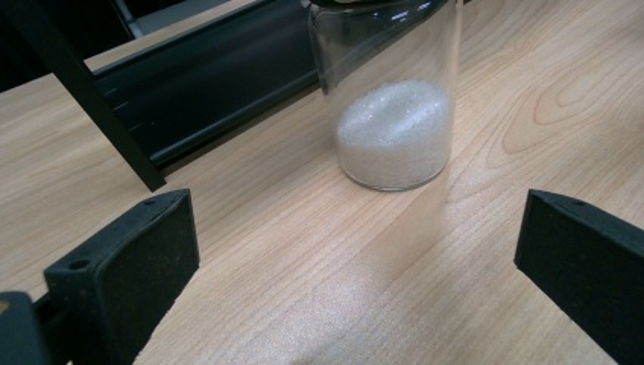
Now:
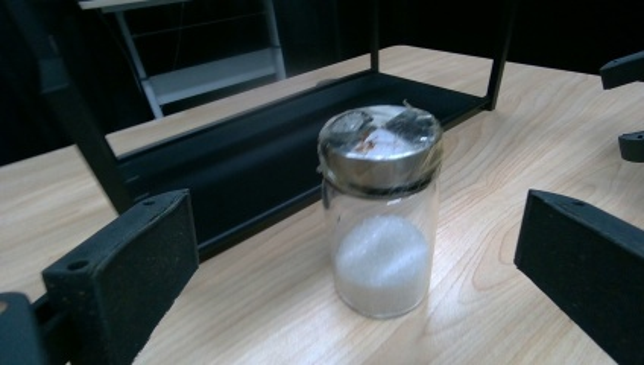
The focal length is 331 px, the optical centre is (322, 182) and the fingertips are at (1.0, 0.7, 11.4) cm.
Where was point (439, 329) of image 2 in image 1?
[465, 195]
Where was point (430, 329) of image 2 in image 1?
[454, 196]
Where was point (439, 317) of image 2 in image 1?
[465, 183]
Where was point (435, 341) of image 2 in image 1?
[460, 207]
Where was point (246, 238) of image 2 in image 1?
[239, 132]
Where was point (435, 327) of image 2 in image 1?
[459, 194]
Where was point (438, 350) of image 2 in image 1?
[464, 216]
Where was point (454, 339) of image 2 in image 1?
[484, 203]
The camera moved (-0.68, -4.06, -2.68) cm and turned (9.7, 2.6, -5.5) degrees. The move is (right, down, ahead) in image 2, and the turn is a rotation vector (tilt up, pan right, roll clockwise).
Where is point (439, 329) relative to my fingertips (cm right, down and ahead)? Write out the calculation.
Match in image 1: (465, 195)
Lens distortion: small
Without the rotation = (465, 195) rotated by (-9.7, -2.6, 5.5) degrees = (446, 264)
Disparity in y = 264 - 329 = -65 px
Pixels from centre = 264 - 182 = 82 px
Depth = (focal length × move down - pixels from centre × move ahead) / disparity = (331 × (-4.06) - 82 × (-2.68)) / (-65) = (-1343.86 - (-219.76)) / (-65) = -1124.1 / (-65) = 17.3 cm
Right of the camera = (x - centre x) × depth / focal length = (439 - 322) × 17.3 / 331 = 6.1 cm
Down from the camera = (y - centre y) × depth / focal length = (329 - 182) × 17.3 / 331 = 7.7 cm
Offset = (right, down, depth) - fingertips = (6.1, 7.7, 17.3) - (1.0, 0.7, 11.4) = (5.1, 7.0, 5.9) cm
Would the fingertips close on that exact spot? no
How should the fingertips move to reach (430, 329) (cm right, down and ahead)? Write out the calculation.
Match in image 1: (454, 196)
Lens distortion: small
Without the rotation = (454, 196) rotated by (-9.7, -2.6, 5.5) degrees = (435, 264)
Disparity in y = 264 - 329 = -65 px
Pixels from centre = 264 - 182 = 82 px
Depth = (focal length × move down - pixels from centre × move ahead) / disparity = (331 × (-4.06) - 82 × (-2.68)) / (-65) = (-1343.86 - (-219.76)) / (-65) = -1124.1 / (-65) = 17.3 cm
Right of the camera = (x - centre x) × depth / focal length = (430 - 322) × 17.3 / 331 = 5.6 cm
Down from the camera = (y - centre y) × depth / focal length = (329 - 182) × 17.3 / 331 = 7.7 cm
Offset = (right, down, depth) - fingertips = (5.6, 7.7, 17.3) - (1.0, 0.7, 11.4) = (4.6, 7.0, 5.9) cm
Would the fingertips close on that exact spot? no
